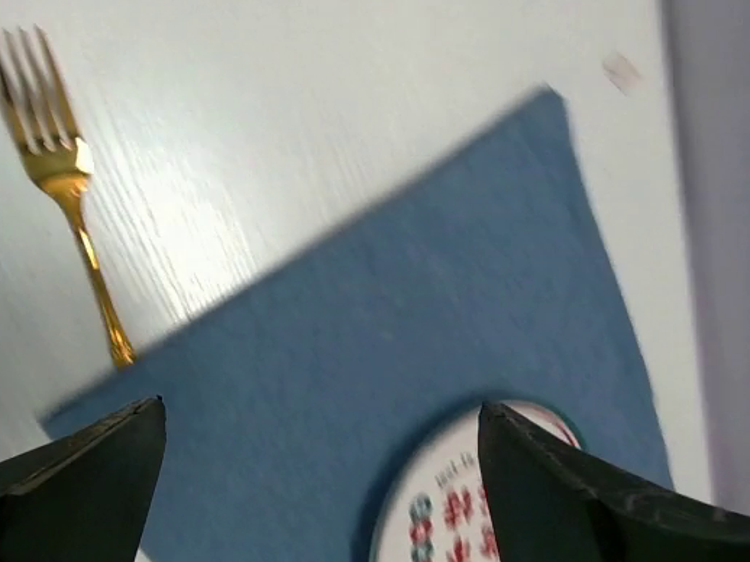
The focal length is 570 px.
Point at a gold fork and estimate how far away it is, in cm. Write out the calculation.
Pixel: (54, 152)
Opposite edges: (8, 32), (134, 356)
Apparent span = sqrt((134 - 8)^2 + (356 - 32)^2) = 348 px
Real span: about 15.0 cm
Distance from the camera = focal length * real span / apparent span = 570 * 15.0 / 348 = 24.6 cm
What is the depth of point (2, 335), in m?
0.256
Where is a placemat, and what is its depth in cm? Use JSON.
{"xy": [469, 291], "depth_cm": 36.8}
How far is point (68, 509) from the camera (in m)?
0.098
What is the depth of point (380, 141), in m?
0.324
